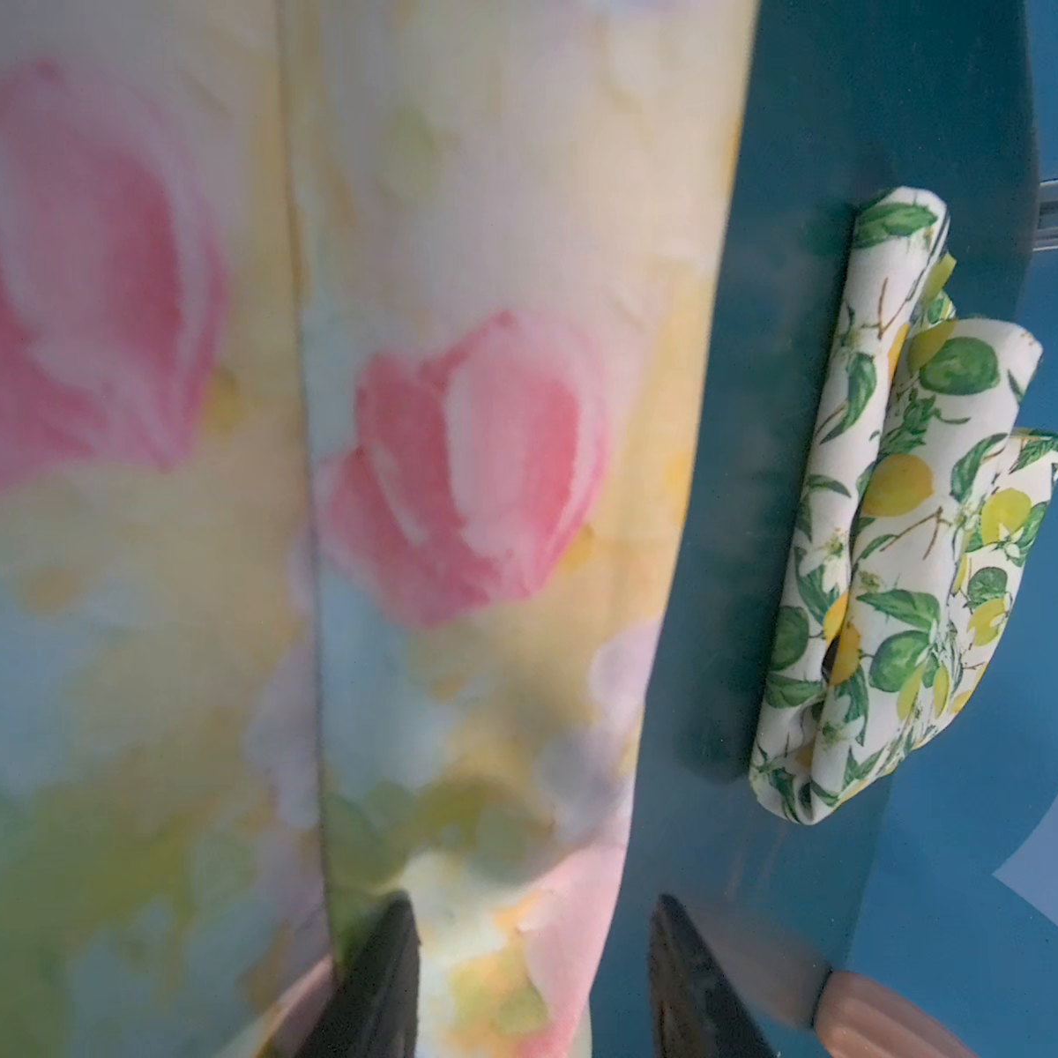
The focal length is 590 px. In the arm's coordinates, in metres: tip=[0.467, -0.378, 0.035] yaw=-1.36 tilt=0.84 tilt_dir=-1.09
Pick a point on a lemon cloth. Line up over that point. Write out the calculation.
Lemon cloth: at (924, 504)
Spot straight below the gripper: (497, 891)
Offset right in the picture ~ 0.160 m
Offset up in the picture ~ 0.044 m
Picture right, in the arm's axes = (cos(yaw), sin(yaw)) = (cos(-1.36), sin(-1.36)) = (0.209, -0.978)
Picture up, in the arm's axes = (-sin(yaw), cos(yaw)) = (0.978, 0.209)
Move = offset right * picture right + offset up * picture up = 0.160 * (0.209, -0.978) + 0.044 * (0.978, 0.209) = (0.076, -0.147) m
New position = tip + move = (0.467, -0.378) + (0.076, -0.147) = (0.543, -0.525) m
Distance to move = sqrt(0.076**2 + (-0.147)**2) = 0.165 m
Lined up before the move (within 0.02 m)? 0.165 >= 0.02, so no
